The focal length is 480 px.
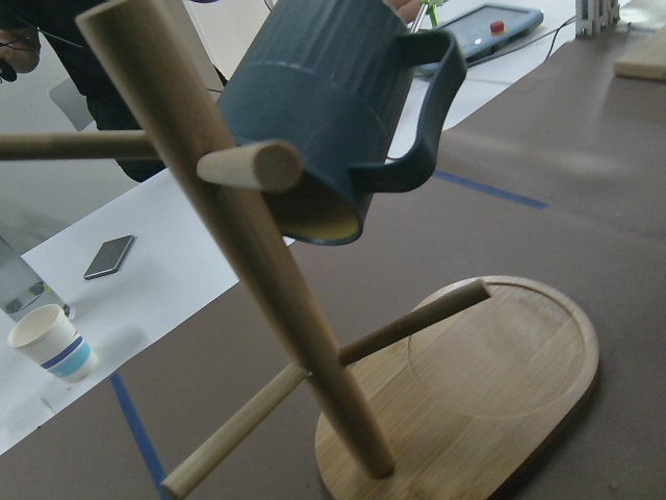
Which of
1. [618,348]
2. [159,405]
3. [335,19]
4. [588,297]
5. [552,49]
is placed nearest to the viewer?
[335,19]

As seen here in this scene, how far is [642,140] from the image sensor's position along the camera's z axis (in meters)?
0.481

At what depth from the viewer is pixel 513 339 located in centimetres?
34.6

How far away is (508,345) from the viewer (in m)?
0.344

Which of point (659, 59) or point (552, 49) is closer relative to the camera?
point (659, 59)

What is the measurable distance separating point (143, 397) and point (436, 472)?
0.266 meters

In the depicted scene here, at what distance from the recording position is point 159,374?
44.2 cm

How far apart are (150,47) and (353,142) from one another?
0.080 metres

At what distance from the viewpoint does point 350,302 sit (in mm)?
439

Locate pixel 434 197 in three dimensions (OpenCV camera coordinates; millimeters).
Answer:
(108, -59, 519)

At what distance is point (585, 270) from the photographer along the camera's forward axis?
1.252ft

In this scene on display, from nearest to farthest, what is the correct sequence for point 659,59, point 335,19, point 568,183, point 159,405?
1. point 335,19
2. point 159,405
3. point 568,183
4. point 659,59

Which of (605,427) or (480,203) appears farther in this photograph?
(480,203)

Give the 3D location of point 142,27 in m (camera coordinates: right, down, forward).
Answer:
(-0.056, -0.066, 0.142)

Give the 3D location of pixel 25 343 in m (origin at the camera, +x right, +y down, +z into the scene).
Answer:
(-0.367, 0.108, 0.574)

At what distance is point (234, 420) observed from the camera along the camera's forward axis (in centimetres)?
19.5

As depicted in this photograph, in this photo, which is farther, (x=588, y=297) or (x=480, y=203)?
(x=480, y=203)

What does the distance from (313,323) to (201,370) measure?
250 mm

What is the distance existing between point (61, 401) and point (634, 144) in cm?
71.5

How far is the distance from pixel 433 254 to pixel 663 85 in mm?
348

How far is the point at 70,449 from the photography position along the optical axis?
407mm

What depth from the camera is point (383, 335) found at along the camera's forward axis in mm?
227

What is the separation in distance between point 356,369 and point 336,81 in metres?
0.236
